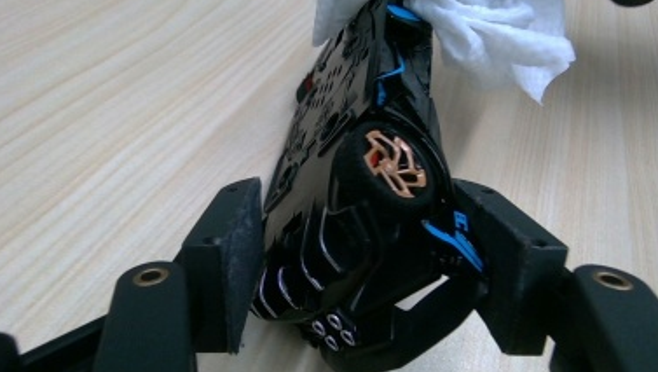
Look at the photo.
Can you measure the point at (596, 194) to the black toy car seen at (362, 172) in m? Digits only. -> 0.159
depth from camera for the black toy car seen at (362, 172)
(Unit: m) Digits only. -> 0.074
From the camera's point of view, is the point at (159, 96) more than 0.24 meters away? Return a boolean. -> false
